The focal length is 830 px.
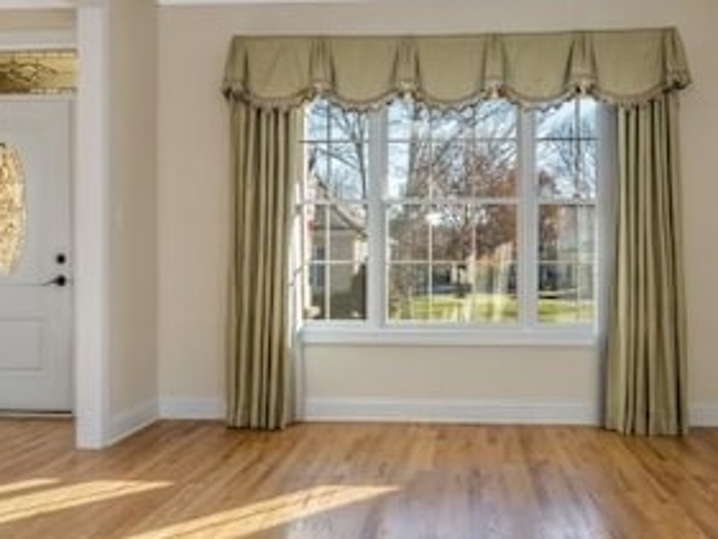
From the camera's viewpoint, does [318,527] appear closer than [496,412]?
Yes

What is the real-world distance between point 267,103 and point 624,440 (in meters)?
2.97

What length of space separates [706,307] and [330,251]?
2.41m

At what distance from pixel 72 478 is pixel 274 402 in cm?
144

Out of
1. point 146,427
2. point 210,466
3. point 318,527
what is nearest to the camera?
point 318,527

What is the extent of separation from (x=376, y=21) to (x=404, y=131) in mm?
704

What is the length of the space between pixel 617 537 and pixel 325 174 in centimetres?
318

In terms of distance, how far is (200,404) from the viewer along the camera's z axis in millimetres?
5438

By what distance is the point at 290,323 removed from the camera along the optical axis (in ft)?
17.2

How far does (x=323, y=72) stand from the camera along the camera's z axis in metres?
5.17

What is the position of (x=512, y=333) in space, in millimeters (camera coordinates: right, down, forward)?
(993, 412, 5222)

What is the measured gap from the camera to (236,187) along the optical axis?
528 centimetres

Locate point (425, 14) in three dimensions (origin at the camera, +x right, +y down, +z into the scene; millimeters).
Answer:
(433, -1603, 5247)

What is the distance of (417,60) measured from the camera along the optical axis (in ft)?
16.8

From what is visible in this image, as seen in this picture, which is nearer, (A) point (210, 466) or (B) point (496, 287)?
(A) point (210, 466)

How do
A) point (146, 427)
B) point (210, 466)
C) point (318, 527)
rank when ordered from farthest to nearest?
point (146, 427), point (210, 466), point (318, 527)

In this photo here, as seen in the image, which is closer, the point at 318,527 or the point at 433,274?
the point at 318,527

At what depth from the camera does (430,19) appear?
5.24m

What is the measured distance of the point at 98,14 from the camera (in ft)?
15.5

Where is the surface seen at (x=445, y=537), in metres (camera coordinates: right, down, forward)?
(0.33, 1.00, 3.02)

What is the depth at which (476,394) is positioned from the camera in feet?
17.2

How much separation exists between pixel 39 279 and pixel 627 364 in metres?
3.80

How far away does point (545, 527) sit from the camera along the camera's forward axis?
3.13 meters
